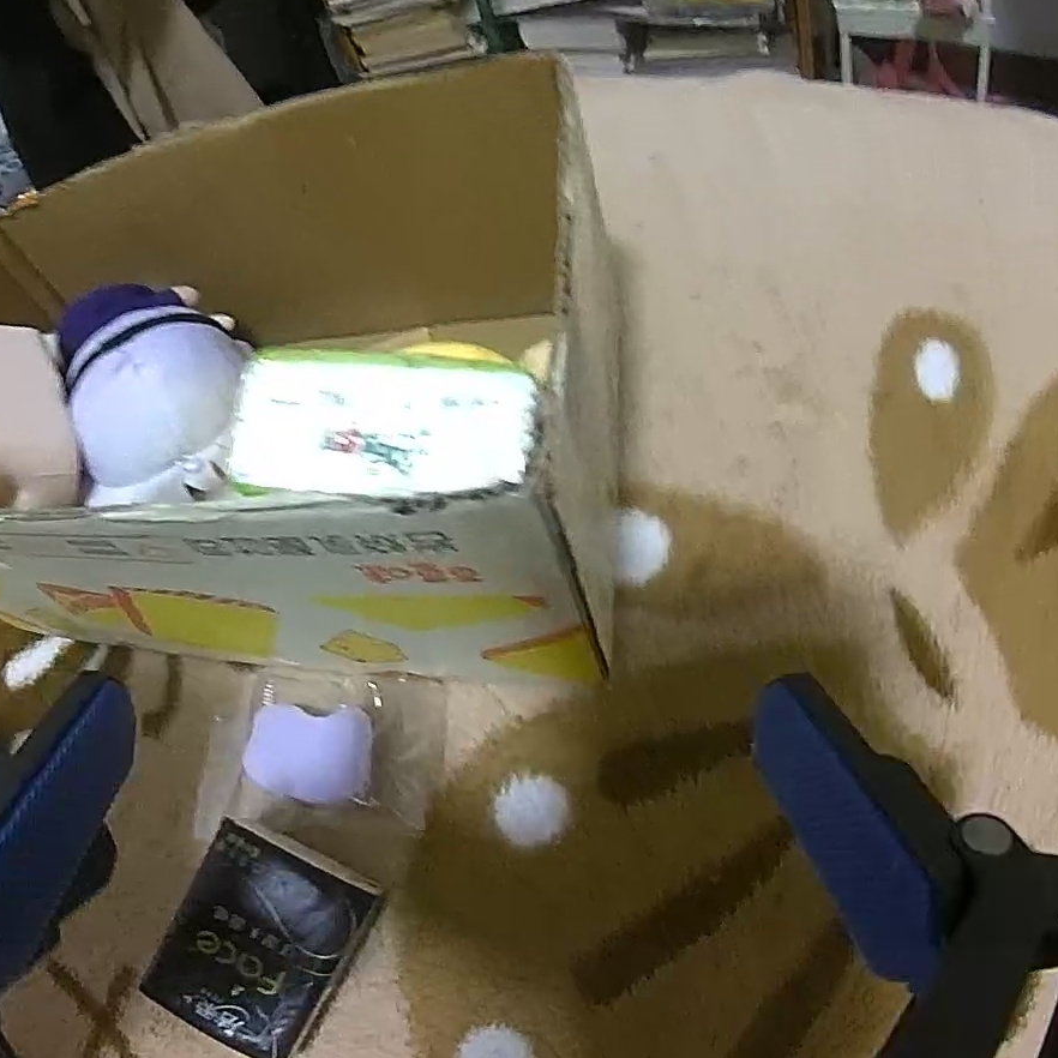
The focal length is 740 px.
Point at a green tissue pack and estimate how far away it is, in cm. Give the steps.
Location: (378, 426)
Endpoints: (234, 427), (536, 418)
Size in pixels = √((536 - 234)² + (427 - 418)²) = 302 px
Physical size ≈ 5.4 cm
Distance from the camera = focal length · physical size / size in pixels = 740 · 5.4 / 302 = 13.2 cm
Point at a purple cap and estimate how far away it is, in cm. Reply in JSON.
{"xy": [112, 313], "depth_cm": 23.8}
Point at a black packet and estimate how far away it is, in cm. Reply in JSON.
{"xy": [264, 948], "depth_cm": 16.2}
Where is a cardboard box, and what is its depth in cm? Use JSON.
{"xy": [234, 594], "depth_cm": 17.0}
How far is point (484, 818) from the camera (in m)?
0.189
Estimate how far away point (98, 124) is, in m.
0.963
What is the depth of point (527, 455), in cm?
12.6
